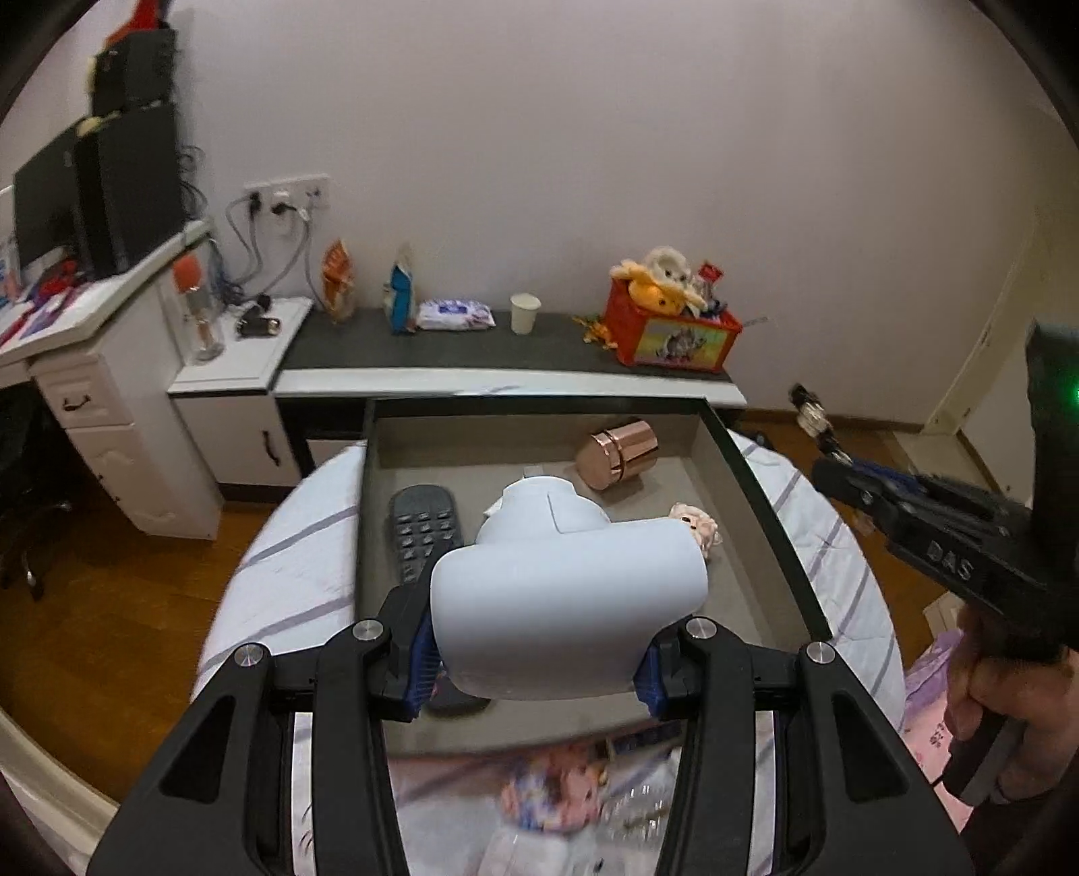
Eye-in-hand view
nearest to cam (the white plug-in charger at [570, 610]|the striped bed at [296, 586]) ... white plug-in charger
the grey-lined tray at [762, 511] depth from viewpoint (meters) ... 0.274
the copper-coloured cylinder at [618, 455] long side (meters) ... 0.069
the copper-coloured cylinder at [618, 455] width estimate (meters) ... 0.044
